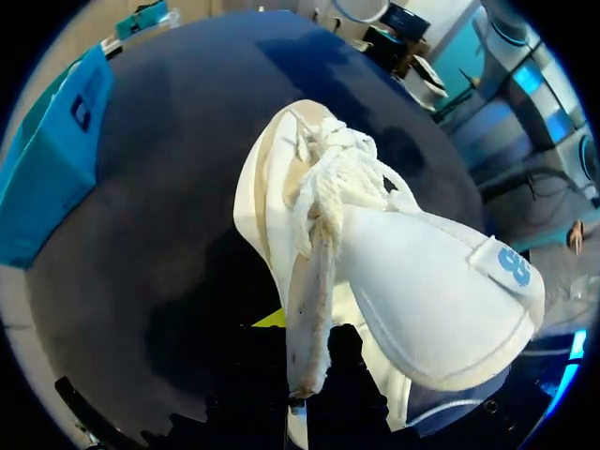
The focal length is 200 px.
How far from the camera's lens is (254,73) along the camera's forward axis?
0.836 ft

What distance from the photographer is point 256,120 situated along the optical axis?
0.226 meters

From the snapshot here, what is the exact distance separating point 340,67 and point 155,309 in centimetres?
50.8

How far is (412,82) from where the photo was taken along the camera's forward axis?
1.285 m

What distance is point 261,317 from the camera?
17.1 cm

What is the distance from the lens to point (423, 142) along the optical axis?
0.292m

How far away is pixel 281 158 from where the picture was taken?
103mm

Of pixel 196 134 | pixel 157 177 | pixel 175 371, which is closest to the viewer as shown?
pixel 175 371

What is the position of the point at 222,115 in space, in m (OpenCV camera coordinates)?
(-0.100, -0.152, 0.219)

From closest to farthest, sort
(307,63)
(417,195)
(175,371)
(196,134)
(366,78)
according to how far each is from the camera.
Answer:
(175,371), (196,134), (417,195), (307,63), (366,78)

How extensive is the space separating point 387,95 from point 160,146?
16.52 inches

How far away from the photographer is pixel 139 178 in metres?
0.176

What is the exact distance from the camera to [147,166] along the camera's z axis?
0.595 feet

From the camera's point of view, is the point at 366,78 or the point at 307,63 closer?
the point at 307,63

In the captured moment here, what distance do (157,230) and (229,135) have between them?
0.452 ft

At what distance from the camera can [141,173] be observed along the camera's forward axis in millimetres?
177

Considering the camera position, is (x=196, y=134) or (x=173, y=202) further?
(x=196, y=134)

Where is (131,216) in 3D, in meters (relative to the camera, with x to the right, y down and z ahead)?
(-0.187, -0.015, 0.164)

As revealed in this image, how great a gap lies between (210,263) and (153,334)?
103 millimetres

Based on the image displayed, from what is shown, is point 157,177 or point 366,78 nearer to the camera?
point 157,177

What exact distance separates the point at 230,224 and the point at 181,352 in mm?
142

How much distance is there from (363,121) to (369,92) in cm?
10.9

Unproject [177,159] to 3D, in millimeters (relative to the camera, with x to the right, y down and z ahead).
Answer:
(-141, -82, 191)
